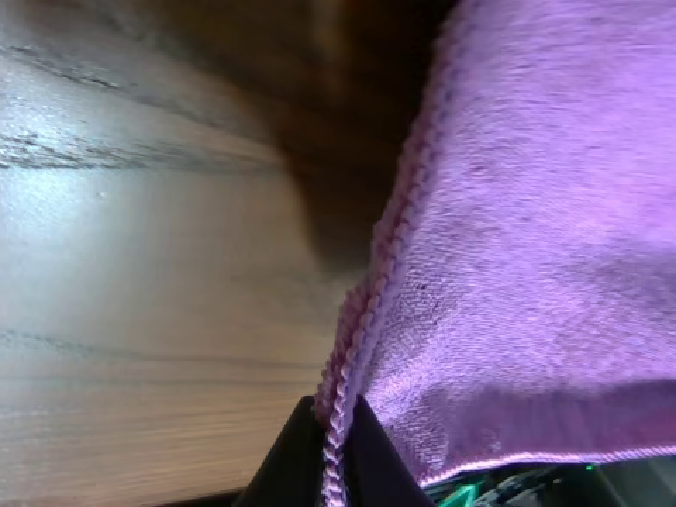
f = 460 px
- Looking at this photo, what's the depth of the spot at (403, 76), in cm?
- 9.6 centimeters
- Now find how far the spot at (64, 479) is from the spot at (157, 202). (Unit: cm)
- 13.7 centimeters
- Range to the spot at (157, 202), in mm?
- 96 millimeters
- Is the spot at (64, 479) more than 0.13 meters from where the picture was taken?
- yes
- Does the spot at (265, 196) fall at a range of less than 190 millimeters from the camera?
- yes
